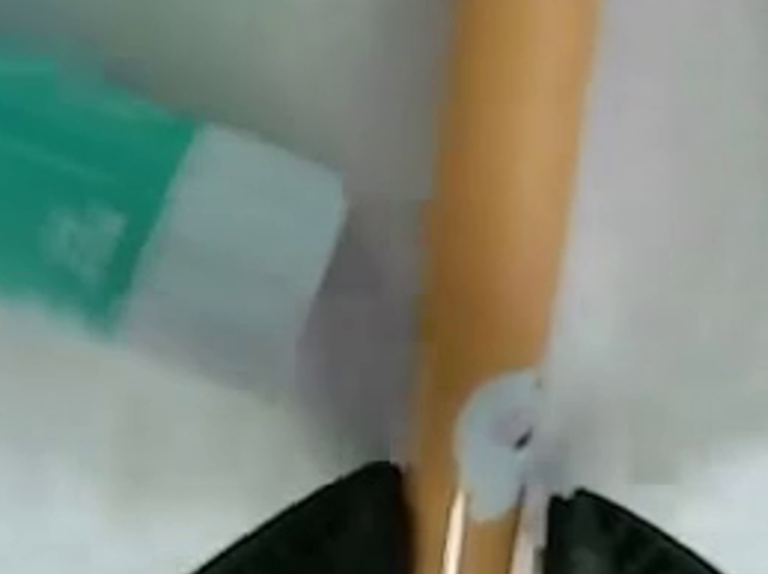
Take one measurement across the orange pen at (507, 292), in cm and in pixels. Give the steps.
Real size ≈ 1.2 cm
Edges: (425, 282), (552, 298)
Size in the image = √((552 - 425)² + (298 - 282)²) = 128 px
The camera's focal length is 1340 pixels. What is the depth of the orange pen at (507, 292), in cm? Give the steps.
Depth = focal length · real size / size in the image = 1340 · 1.2 / 128 = 12.6 cm
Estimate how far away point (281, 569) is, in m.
0.12
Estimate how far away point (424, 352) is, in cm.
13.2
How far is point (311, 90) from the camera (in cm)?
12.6
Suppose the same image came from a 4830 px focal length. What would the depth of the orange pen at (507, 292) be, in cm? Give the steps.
Depth = focal length · real size / size in the image = 4830 · 1.2 / 128 = 45.3 cm
